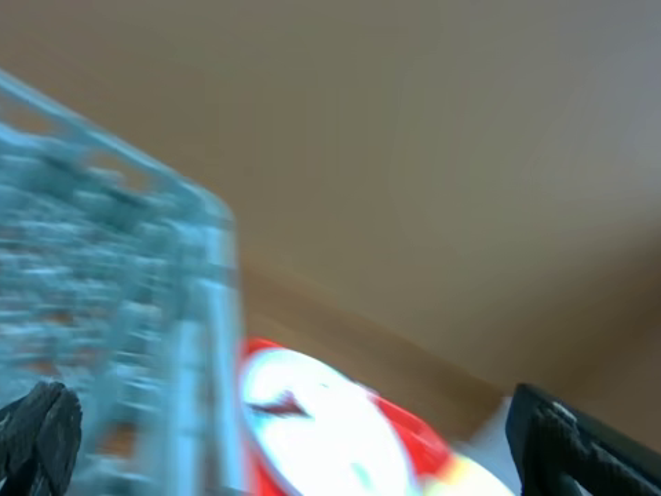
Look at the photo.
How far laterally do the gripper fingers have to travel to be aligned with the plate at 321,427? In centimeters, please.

For the fingers to line up with the plate at 321,427, the hand should shift 2.8 cm right.

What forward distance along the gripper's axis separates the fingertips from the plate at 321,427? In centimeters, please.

For the fingertips to be even with the plate at 321,427, the arm must advance 24.7 cm.

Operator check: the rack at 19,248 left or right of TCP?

To reach the rack at 19,248, the hand has to go left.

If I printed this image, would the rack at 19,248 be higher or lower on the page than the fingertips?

In the image, the rack at 19,248 appears higher than the fingertips.

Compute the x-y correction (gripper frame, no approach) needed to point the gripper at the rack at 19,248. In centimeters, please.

The in-plane displacement from the gripper axis to the rack at 19,248 amounts to 22.2 cm left and 8.6 cm down.

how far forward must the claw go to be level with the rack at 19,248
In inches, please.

Projected onto the approach axis, the distance from the fingertips to the rack at 19,248 comes to 9.9 in.

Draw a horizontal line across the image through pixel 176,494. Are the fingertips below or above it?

In the image, the fingertips are above pixel 176,494.

